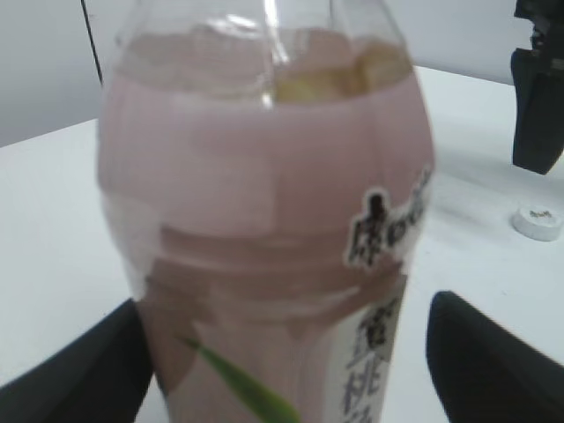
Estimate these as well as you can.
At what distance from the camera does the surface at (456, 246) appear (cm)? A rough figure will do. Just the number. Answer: 29
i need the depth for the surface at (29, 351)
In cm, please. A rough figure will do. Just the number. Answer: 22
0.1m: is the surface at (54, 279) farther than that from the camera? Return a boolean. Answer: True
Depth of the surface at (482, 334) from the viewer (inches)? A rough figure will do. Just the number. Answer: 4
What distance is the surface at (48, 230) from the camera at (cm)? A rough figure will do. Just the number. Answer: 31
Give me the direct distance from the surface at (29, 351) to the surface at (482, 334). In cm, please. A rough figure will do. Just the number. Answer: 22
